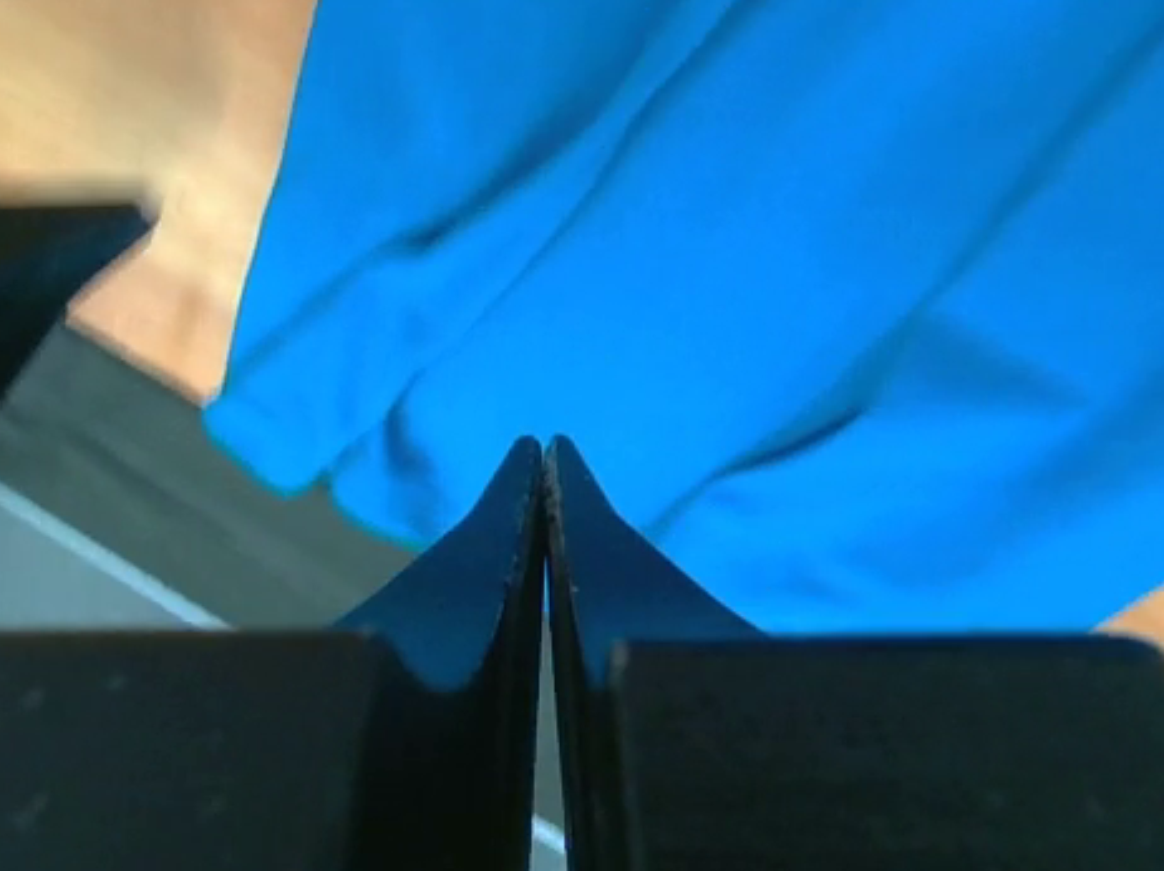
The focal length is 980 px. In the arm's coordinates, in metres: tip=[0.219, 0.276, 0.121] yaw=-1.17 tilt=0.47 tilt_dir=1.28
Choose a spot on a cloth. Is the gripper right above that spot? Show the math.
Cloth: pixel (842, 127)
Where the gripper would land: (712, 189)
Gap right in the image ~ 0.028 m
Gap up in the image ~ 0.020 m
Image right, in the arm's axes = (cos(yaw), sin(yaw)) = (cos(-1.17), sin(-1.17)) = (0.390, -0.921)
Image up, in the arm's axes = (-sin(yaw), cos(yaw)) = (0.921, 0.390)
Move = gap right * image right + gap up * image up = 0.028 * (0.390, -0.921) + 0.020 * (0.921, 0.390) = (0.029, -0.018) m
New position = tip + move = (0.219, 0.276) + (0.029, -0.018) = (0.248, 0.258) m
Distance to move = sqrt(0.029**2 + (-0.018)**2) = 0.034 m
Lined up (within 0.02 m)? 0.034 >= 0.02, so no
